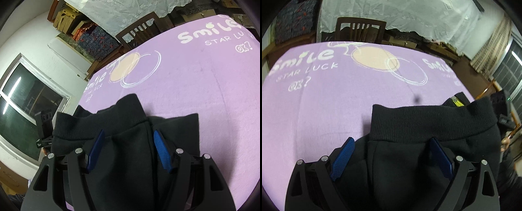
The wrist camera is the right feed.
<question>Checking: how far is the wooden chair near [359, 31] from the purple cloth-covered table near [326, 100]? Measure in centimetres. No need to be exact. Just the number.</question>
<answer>66</answer>
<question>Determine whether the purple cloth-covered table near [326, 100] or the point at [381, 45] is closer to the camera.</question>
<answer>purple cloth-covered table near [326, 100]</answer>
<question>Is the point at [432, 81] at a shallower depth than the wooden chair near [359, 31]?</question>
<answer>Yes</answer>
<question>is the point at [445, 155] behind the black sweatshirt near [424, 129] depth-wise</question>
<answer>No</answer>
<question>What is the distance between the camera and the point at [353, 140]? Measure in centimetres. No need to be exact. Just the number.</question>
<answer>11</answer>
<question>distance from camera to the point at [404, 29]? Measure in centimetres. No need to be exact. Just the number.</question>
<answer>75</answer>
